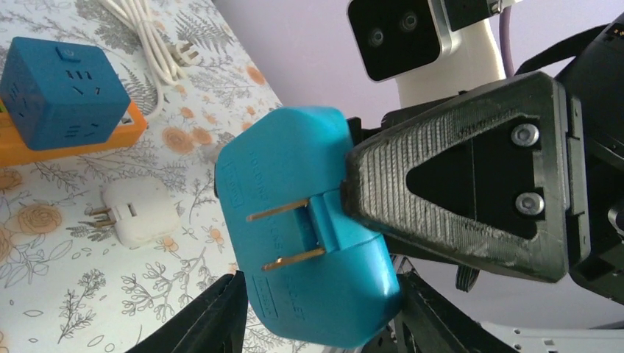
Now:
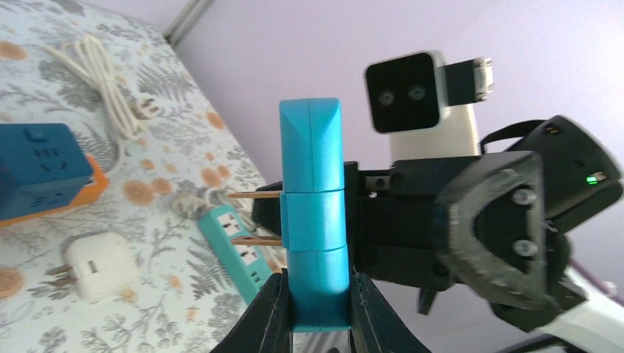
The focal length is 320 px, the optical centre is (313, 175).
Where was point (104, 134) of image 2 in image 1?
[143, 78]
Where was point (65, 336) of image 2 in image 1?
[104, 279]
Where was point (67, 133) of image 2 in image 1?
[101, 57]
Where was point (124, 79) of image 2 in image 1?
[163, 24]
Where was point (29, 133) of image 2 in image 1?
[61, 51]
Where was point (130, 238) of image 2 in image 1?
[170, 186]
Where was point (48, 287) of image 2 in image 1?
[87, 227]
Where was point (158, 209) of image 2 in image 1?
[198, 159]
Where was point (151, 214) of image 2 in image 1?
[192, 163]
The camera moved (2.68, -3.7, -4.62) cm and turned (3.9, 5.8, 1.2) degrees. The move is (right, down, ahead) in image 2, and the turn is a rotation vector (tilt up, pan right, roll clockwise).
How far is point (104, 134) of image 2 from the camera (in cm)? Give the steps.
Match in image 1: (143, 78)
Lens distortion: small
Without the rotation = (143, 78) rotated by (-3.9, -5.8, -1.2) degrees = (101, 100)
Disparity in y = 100 - 134 = -34 px
Pixels from centre = 100 - 175 = -75 px
Depth = (focal length * move down - pixels from centre * move ahead) / disparity = (320 * (-3.7) - (-75) * (-4.62)) / (-34) = (-1184 - 346.5) / (-34) = -1530.5 / (-34) = 45.0 cm
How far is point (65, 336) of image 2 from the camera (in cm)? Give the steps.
Match in image 1: (104, 279)
Lens distortion: small
Without the rotation = (104, 279) rotated by (-3.9, -5.8, -1.2) degrees = (50, 318)
Disparity in y = 318 - 336 = -18 px
Pixels from centre = 318 - 175 = 143 px
Depth = (focal length * move down - pixels from centre * move ahead) / disparity = (320 * (-3.7) - 143 * (-4.62)) / (-18) = (-1184 - (-660.66)) / (-18) = -523.34 / (-18) = 29.1 cm
